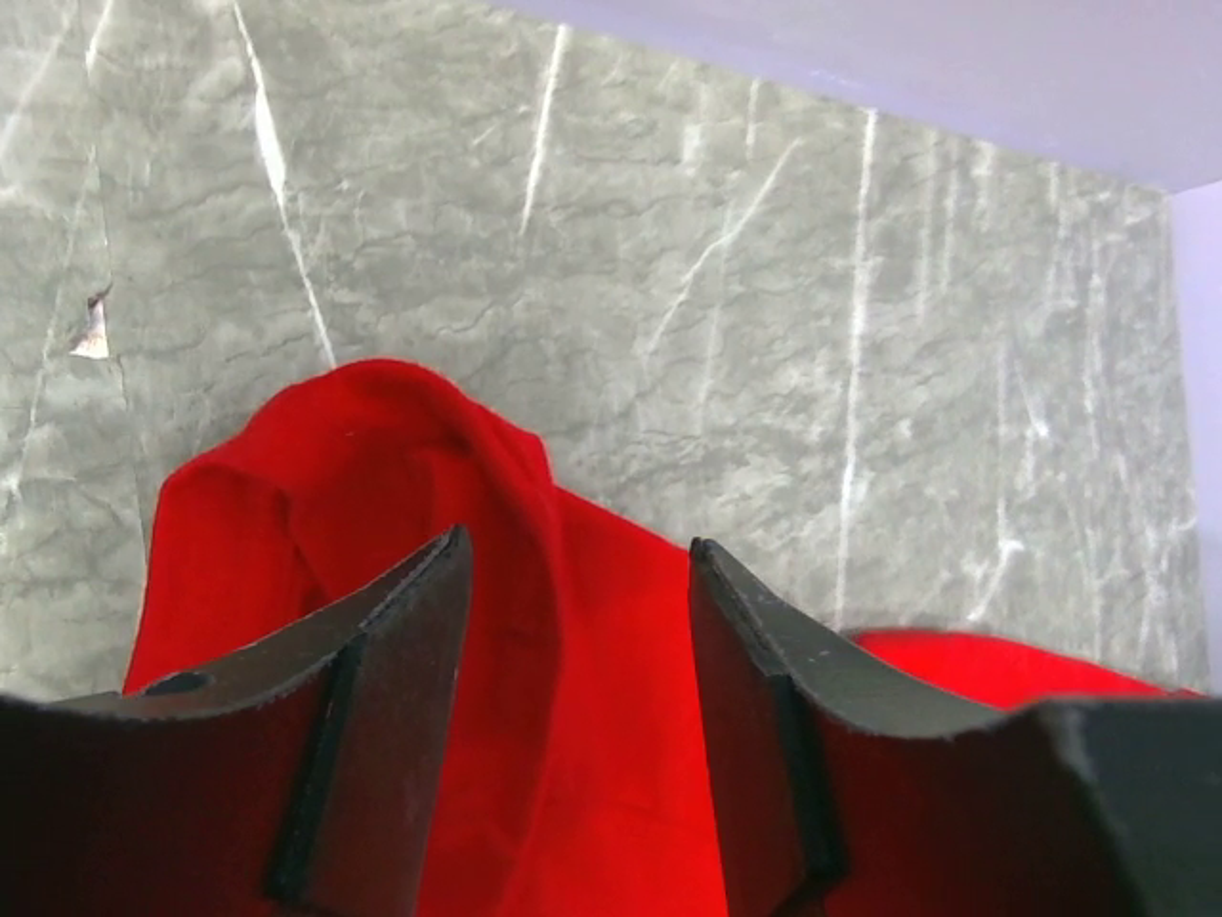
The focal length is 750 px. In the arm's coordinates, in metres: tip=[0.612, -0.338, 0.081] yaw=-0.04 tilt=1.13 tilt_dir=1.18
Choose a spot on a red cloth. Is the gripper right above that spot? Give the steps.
Red cloth: at (575, 810)
Spot straight below the gripper: (487, 552)
Error right in the picture ≈ 0.034 m
Error up in the picture ≈ -0.069 m
Picture right, in the arm's axes = (cos(yaw), sin(yaw)) = (cos(-0.04), sin(-0.04)) = (0.999, -0.040)
Picture up, in the arm's axes = (-sin(yaw), cos(yaw)) = (0.040, 0.999)
Move = error right × picture right + error up × picture up = 0.034 × (0.999, -0.040) + (-0.069) × (0.040, 0.999) = (0.031, -0.070) m
New position = tip + move = (0.612, -0.338) + (0.031, -0.070) = (0.643, -0.408) m
Length of the move = √(0.031² + (-0.070)²) = 0.077 m
Lined up (within 0.02 m)? 0.077 ≥ 0.02, so no
